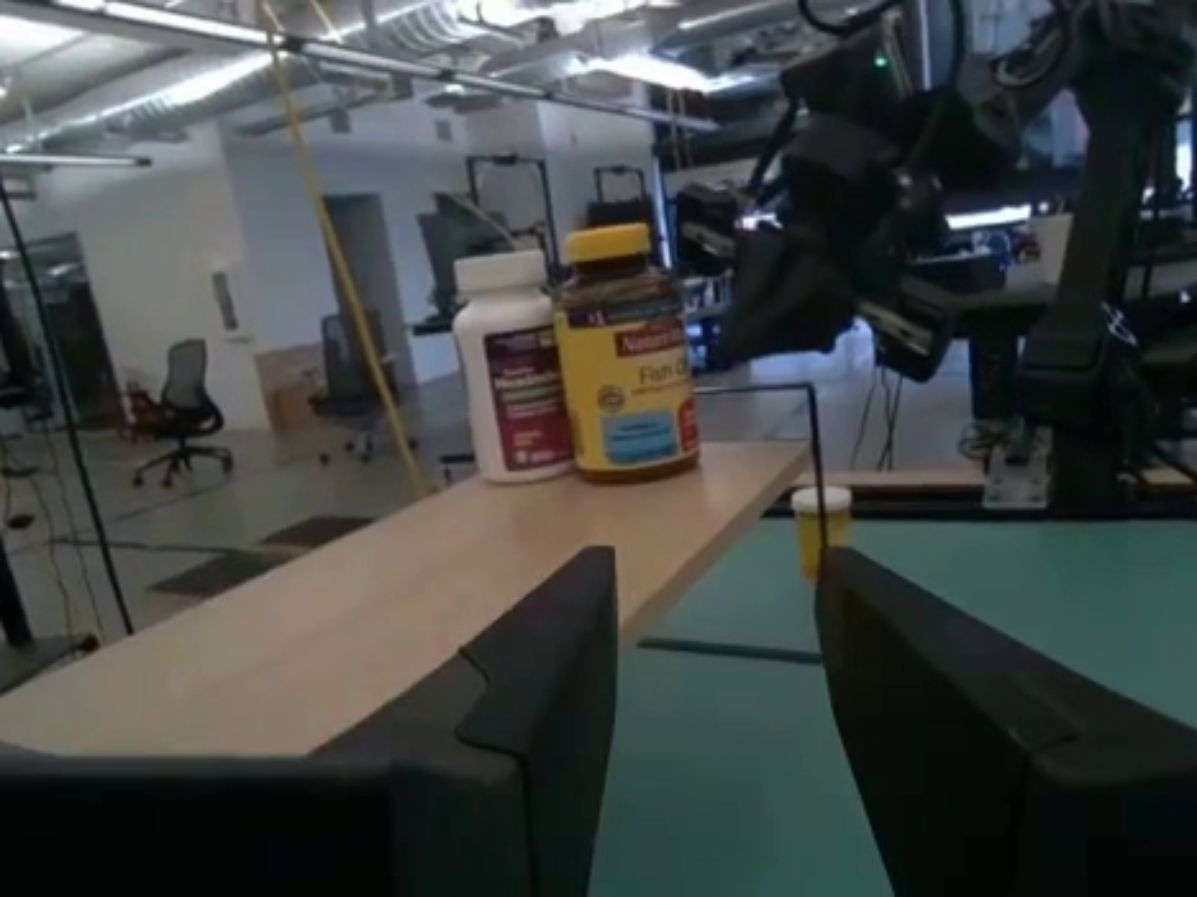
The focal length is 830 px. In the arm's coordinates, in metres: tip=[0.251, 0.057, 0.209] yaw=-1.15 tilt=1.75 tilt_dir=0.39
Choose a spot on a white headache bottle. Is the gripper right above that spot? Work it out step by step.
White headache bottle: pixel (508, 316)
Going straight down, the gripper lands: below the image
Error right in the image ≈ -0.082 m
Error up in the image ≈ 0.366 m
Image right, in the arm's axes = (cos(yaw), sin(yaw)) = (cos(-1.15), sin(-1.15)) = (0.408, -0.913)
Image up, in the arm's axes = (-sin(yaw), cos(yaw)) = (0.913, 0.408)
Move = error right × image right + error up × image up = -0.082 × (0.408, -0.913) + 0.366 × (0.913, 0.408) = (0.301, 0.224) m
New position = tip + move = (0.251, 0.057) + (0.301, 0.224) = (0.552, 0.281) m
Distance to move = √(0.301² + 0.224²) = 0.375 m
Lined up (within 0.02 m)? 0.375 ≥ 0.02, so no
